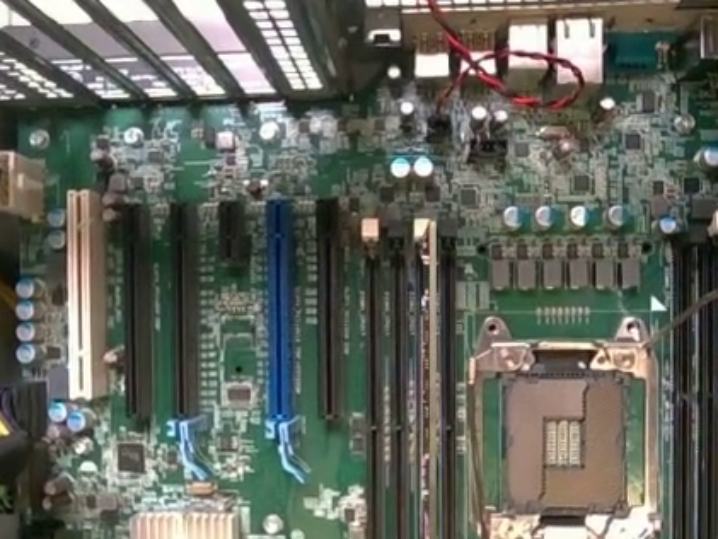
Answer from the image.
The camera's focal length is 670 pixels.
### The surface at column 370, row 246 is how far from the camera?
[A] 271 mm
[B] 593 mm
A

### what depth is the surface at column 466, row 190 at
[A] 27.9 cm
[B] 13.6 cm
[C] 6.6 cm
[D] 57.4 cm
A

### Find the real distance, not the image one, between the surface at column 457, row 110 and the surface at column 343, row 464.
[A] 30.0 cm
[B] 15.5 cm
B

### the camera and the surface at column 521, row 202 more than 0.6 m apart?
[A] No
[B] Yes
A

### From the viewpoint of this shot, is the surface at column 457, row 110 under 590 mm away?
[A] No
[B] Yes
B

